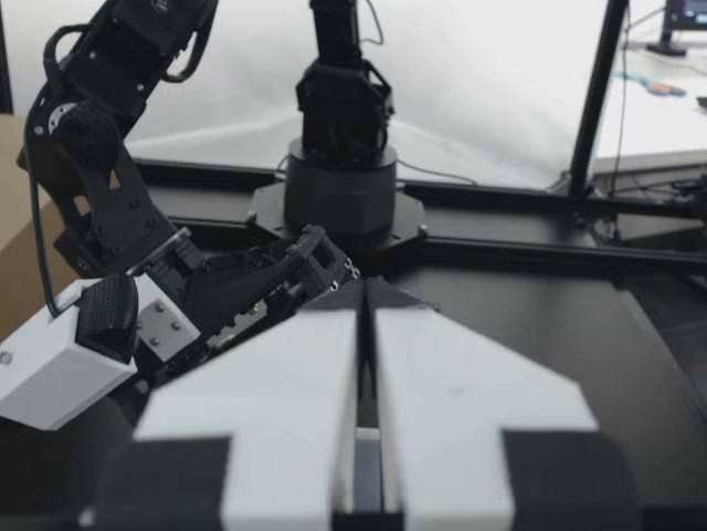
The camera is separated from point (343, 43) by 24.2 in.
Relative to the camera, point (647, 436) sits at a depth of 21.3 in.
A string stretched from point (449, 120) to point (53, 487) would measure 29.5 in.
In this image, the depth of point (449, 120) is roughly 40.7 in.
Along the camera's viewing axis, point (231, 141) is 40.6 in out.
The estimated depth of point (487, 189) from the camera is 35.8 in.
